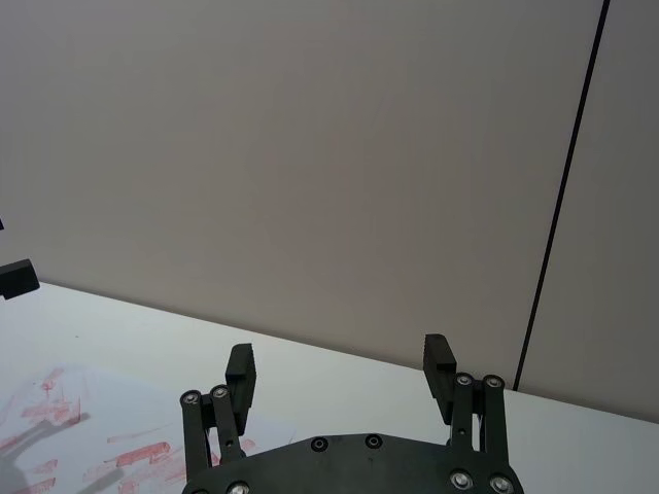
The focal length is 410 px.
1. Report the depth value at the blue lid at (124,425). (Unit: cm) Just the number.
can't see any blue lid
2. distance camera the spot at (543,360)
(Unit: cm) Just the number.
43.9
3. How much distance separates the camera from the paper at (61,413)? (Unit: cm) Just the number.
37.4
